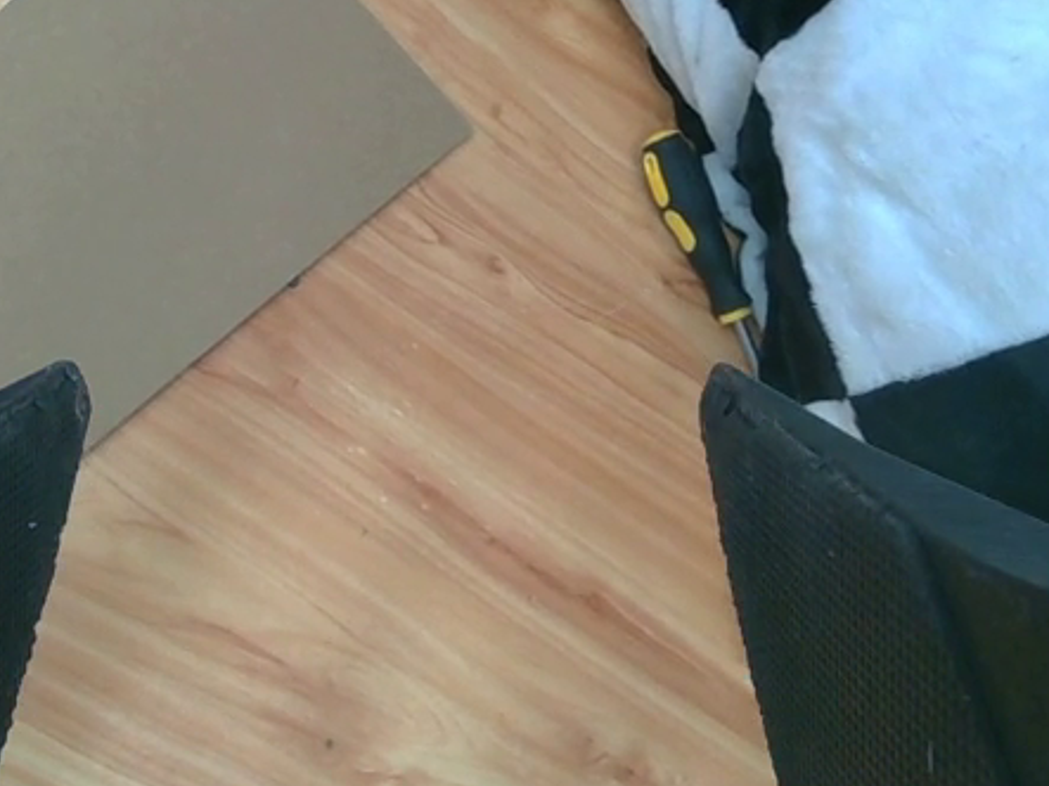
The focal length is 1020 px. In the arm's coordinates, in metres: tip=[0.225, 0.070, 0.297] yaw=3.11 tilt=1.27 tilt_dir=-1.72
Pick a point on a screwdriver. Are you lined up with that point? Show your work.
Screwdriver: pixel (673, 169)
Where the gripper would land if it went straight down: (160, 558)
Gap right in the image ≈ 0.233 m
Gap up in the image ≈ 0.198 m
Image right, in the arm's axes = (cos(yaw), sin(yaw)) = (cos(3.11), sin(3.11)) = (-1.000, 0.032)
Image up, in the arm's axes = (-sin(yaw), cos(yaw)) = (-0.032, -1.000)
Move = gap right × image right + gap up × image up = 0.233 × (-1.000, 0.032) + 0.198 × (-0.032, -1.000) = (-0.239, -0.191) m
Goal = tip + move = (0.225, 0.070) + (-0.239, -0.191) = (-0.014, -0.121) m
Length of the move = √((-0.239)² + (-0.191)²) = 0.306 m
Lined up (within 0.02 m)? 0.306 ≥ 0.02, so no
